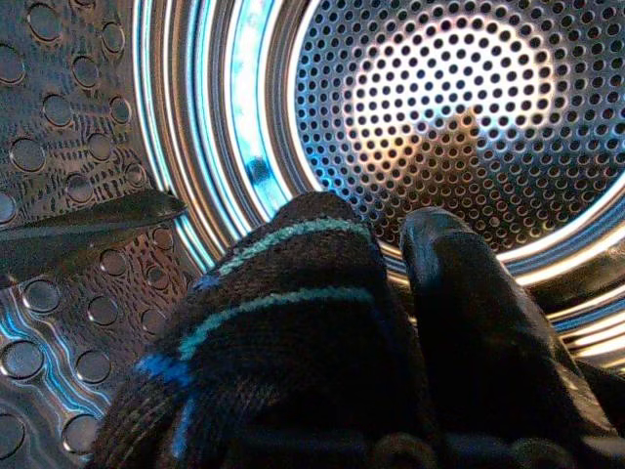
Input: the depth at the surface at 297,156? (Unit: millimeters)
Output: 436 millimeters
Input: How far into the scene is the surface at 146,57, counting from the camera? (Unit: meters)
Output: 0.368 meters
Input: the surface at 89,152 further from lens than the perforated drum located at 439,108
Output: no
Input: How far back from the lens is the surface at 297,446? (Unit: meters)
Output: 0.065 meters
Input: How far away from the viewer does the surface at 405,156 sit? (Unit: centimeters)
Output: 40.6 centimeters
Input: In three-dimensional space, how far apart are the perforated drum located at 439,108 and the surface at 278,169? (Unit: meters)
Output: 0.177 meters
